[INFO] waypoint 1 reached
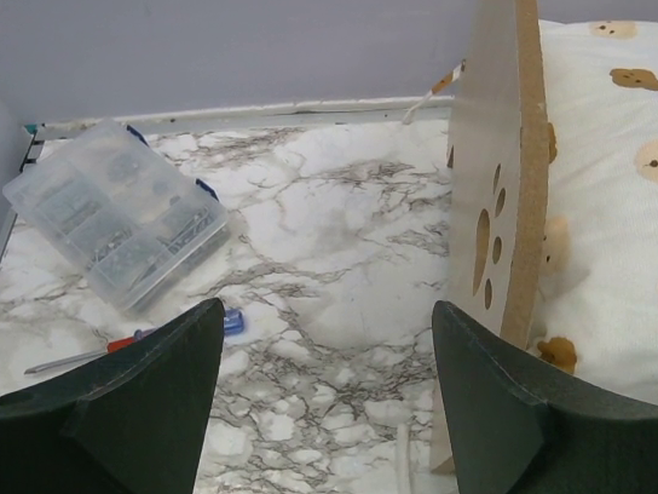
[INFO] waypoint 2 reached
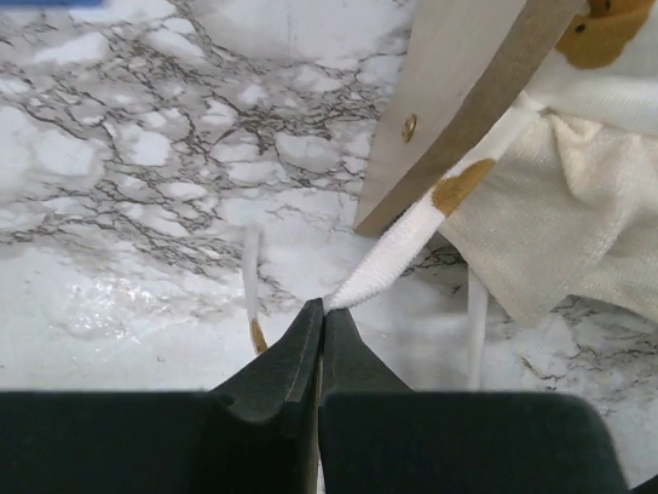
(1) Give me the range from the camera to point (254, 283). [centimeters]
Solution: 26.9 cm.
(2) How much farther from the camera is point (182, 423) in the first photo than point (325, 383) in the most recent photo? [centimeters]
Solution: 2.7 cm.
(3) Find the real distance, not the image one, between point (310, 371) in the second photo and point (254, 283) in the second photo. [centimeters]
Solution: 18.3 cm.
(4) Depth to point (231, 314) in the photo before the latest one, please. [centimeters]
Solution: 43.5 cm.
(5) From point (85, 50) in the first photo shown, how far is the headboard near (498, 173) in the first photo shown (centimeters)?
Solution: 48.4 cm.
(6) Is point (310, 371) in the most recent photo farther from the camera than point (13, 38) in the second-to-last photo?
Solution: No.
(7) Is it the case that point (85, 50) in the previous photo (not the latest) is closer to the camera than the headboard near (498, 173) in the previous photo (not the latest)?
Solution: No.
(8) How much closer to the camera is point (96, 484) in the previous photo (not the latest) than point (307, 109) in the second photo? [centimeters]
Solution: 22.0 cm.
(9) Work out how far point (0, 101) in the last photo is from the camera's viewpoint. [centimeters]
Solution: 26.8 cm.
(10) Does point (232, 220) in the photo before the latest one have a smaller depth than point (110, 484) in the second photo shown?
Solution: No.
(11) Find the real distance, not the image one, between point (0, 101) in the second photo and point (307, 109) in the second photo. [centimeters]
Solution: 17.1 cm.
